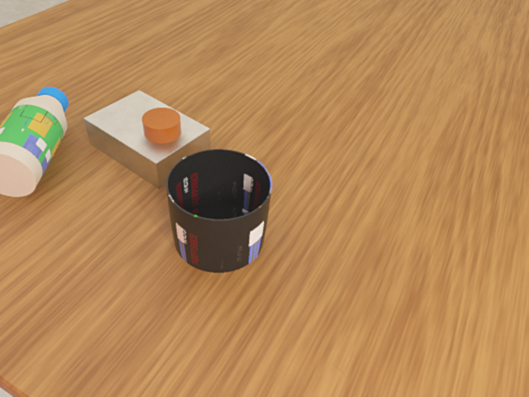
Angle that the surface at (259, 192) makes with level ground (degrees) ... 89 degrees
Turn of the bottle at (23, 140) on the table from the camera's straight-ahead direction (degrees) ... 4 degrees
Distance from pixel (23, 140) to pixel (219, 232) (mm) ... 201 mm
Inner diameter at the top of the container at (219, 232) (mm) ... 78 mm
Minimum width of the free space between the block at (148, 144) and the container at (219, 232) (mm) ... 41 mm
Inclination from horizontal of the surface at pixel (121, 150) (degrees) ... 90 degrees
